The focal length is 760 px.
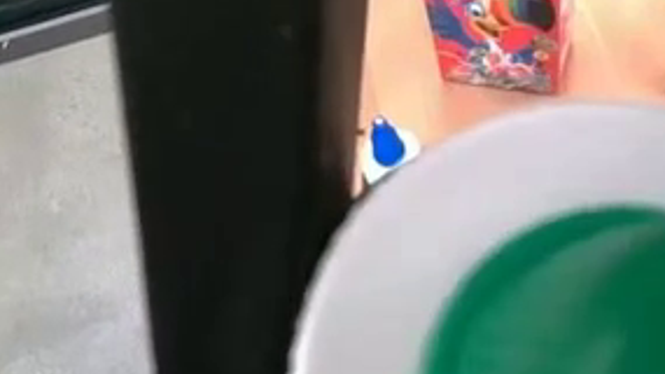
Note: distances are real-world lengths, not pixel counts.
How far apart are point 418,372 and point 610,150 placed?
0.021 metres

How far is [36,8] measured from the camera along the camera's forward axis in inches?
22.96

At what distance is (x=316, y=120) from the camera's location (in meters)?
0.042

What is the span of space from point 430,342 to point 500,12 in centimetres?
35.8

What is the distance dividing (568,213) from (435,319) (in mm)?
12

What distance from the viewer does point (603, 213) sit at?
0.053m

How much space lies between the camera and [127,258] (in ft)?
4.962

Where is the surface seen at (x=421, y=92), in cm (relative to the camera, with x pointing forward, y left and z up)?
(47.9, -5.6, 5.8)

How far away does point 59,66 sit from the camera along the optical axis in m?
1.839

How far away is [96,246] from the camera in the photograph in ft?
5.075

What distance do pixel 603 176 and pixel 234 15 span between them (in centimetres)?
2.9

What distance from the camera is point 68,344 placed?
56.91 inches

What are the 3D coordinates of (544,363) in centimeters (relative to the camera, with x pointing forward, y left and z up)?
(4.7, -1.4, -1.1)

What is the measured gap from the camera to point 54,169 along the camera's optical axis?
1.677 m

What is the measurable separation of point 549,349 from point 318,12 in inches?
0.99

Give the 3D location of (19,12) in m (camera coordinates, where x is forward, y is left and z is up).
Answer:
(0.581, 0.223, 0.123)

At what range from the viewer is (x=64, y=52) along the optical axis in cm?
186.0
